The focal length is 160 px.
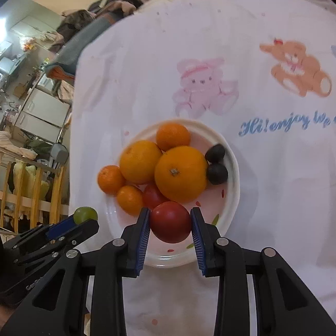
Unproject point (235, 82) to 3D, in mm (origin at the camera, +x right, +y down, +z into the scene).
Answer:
(98, -127, 196)

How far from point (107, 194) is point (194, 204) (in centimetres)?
13.7

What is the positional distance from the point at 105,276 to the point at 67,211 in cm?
155.9

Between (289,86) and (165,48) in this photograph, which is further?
(165,48)

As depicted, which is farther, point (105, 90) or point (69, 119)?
point (69, 119)

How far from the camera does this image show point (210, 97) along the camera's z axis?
8.42 inches

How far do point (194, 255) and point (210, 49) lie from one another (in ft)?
1.122

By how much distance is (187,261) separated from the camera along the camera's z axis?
0.474 ft

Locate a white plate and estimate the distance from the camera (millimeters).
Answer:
[231, 165], 160 millimeters

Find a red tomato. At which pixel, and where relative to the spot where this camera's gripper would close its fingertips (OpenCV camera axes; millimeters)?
(170,225), offset (-2, -1, -25)

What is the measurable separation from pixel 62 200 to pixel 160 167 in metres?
1.630

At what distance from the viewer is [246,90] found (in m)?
0.182

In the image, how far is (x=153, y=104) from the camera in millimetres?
268

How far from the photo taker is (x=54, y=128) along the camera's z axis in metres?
1.962

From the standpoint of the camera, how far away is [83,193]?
10.84 inches

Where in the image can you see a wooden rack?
[22,186]

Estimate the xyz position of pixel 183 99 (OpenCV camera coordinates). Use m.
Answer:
(0.025, -0.110, 0.240)

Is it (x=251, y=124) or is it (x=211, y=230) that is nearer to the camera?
(x=211, y=230)

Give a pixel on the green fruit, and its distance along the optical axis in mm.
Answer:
(85,214), 161 mm

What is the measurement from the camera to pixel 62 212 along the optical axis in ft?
3.976

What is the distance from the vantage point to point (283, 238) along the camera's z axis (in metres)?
0.115
